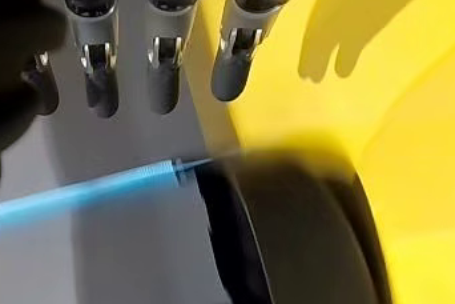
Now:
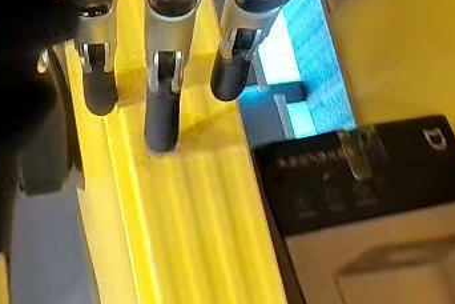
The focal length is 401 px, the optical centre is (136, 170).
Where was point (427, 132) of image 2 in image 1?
out of view
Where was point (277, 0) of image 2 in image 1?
on the gripper
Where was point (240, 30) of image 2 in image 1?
on the gripper
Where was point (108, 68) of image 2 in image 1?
on the gripper
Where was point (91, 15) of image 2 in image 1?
on the gripper
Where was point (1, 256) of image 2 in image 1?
on the gripper
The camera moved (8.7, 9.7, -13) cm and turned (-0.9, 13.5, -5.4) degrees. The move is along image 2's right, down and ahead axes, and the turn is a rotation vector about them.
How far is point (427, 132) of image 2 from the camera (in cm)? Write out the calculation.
Match in image 1: out of view, so can't triangulate
Estimated depth ≈ 42.9 cm
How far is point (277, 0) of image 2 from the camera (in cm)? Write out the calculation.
Match in image 1: it moves with the camera, so can't triangulate
Estimated depth ≈ 11.9 cm
